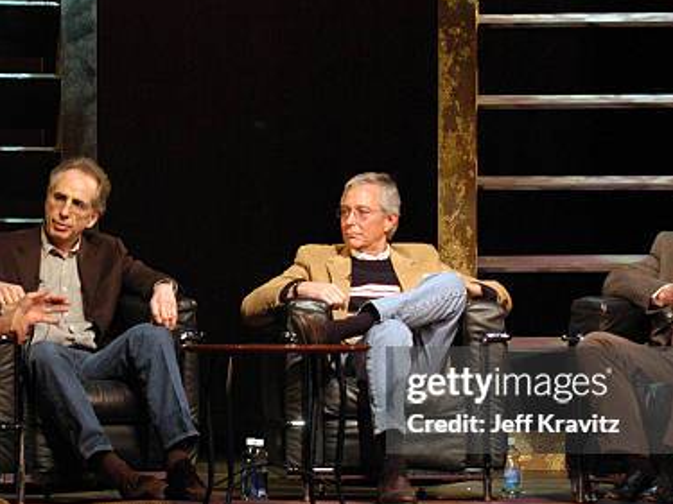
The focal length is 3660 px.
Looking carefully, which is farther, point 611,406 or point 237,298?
point 237,298

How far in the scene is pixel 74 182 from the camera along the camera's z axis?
1215 cm

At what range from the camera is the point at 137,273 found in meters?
12.2

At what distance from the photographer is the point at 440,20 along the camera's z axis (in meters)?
14.0

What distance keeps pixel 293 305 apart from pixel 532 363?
1073 millimetres

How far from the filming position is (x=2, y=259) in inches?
474

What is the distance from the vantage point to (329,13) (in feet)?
56.2

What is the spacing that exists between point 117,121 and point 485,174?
173 cm

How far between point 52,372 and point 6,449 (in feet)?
1.25

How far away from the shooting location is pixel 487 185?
14.0 metres

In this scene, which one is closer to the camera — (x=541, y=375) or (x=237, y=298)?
(x=541, y=375)

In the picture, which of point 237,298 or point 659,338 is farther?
point 237,298

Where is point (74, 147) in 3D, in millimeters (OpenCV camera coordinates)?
(-996, -396, 13912)

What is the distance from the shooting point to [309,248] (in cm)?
1257

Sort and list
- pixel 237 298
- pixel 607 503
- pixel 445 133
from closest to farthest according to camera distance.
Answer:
pixel 607 503
pixel 445 133
pixel 237 298

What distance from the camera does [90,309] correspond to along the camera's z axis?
1208cm

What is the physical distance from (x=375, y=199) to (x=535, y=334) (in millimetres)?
4781

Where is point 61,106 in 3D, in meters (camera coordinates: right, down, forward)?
(-1.05, -0.55, 13.94)

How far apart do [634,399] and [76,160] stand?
2.27 metres

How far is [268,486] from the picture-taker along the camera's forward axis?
12893 mm

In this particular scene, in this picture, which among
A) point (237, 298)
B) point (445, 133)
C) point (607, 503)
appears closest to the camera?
point (607, 503)

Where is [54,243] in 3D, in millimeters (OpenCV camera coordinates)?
(-945, -30, 12266)

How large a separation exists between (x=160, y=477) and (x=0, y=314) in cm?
151
